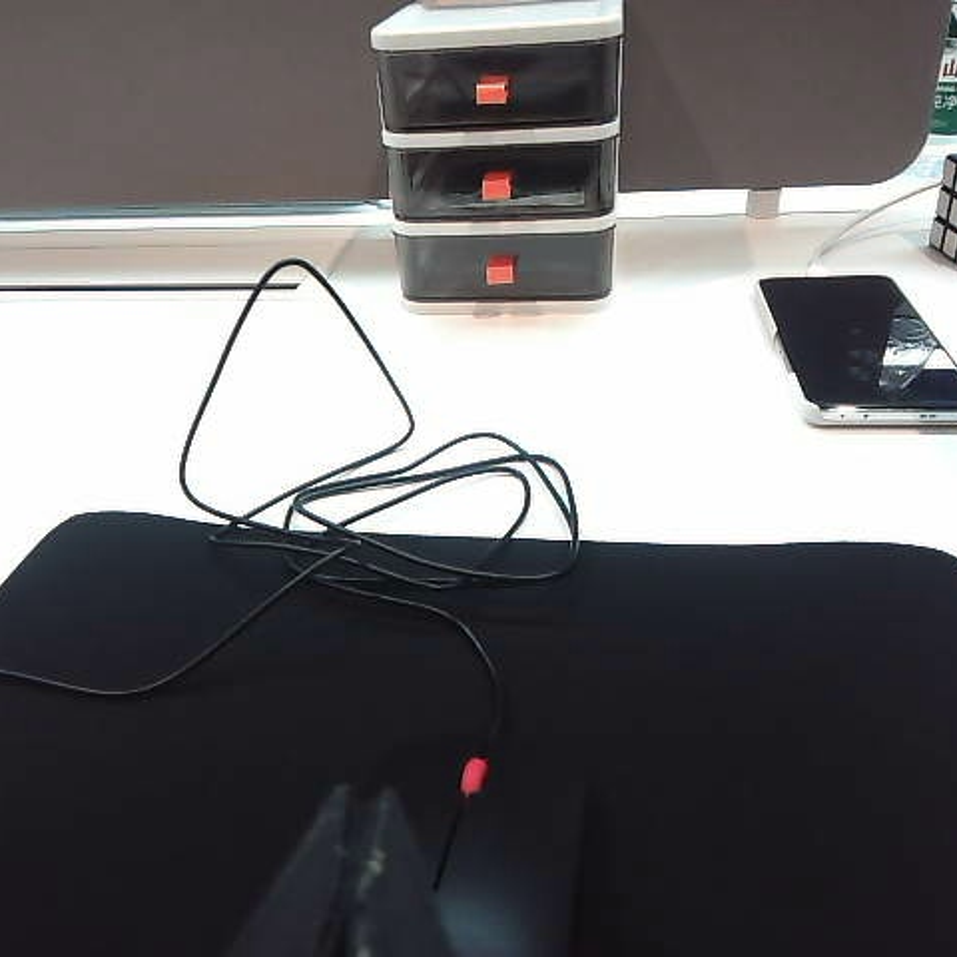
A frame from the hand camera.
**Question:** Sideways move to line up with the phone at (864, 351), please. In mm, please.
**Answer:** 203 mm right

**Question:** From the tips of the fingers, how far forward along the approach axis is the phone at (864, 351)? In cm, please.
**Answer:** 35.3 cm

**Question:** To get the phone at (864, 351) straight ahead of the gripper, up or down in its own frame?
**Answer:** down

